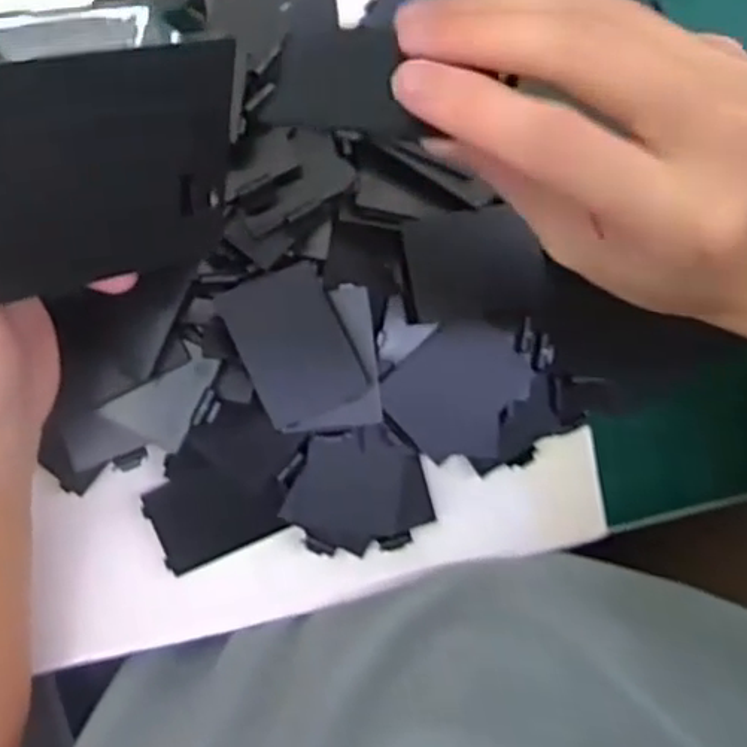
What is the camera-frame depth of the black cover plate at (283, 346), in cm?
36.9
